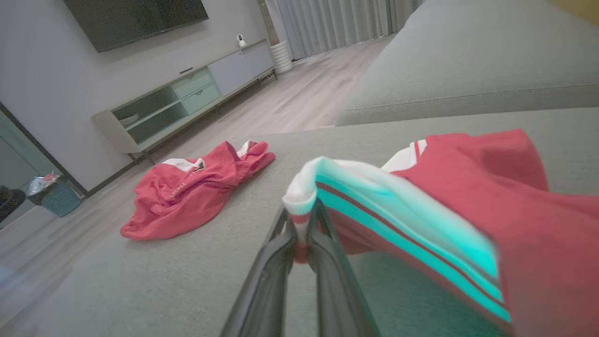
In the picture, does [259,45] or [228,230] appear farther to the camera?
[259,45]

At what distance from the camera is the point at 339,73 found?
2.21m

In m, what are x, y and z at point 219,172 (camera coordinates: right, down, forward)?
(-0.107, -0.020, 0.305)

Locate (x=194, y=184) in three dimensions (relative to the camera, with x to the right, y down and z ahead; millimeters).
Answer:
(-135, -4, 297)

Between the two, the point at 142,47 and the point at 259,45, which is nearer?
the point at 142,47

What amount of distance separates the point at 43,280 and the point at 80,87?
1.45m

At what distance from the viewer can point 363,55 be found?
8.197ft

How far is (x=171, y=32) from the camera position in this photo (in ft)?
7.36

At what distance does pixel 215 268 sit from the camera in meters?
0.22

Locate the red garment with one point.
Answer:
[491, 186]

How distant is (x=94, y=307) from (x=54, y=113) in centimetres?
216.0

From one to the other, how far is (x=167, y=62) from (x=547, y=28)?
106.79 inches

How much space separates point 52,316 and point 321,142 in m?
0.44

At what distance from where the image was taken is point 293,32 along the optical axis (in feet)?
11.83

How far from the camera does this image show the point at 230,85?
7.955 ft

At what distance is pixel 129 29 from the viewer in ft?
6.15

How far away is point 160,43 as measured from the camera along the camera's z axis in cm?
216.5

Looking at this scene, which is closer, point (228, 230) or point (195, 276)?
point (195, 276)
